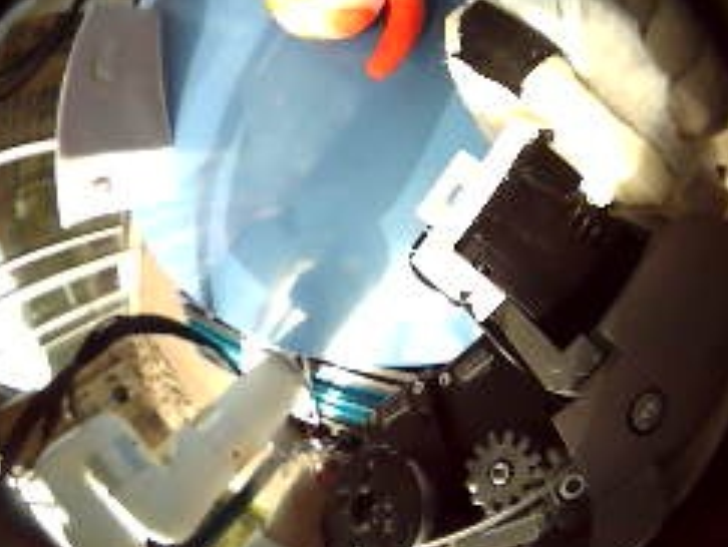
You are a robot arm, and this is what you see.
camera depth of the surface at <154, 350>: 301 cm
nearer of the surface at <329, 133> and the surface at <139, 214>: the surface at <329, 133>
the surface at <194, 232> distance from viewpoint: 25 cm
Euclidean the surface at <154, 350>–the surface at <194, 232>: 468 cm
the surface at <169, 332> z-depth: 29 cm
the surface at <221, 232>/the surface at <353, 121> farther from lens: the surface at <221, 232>
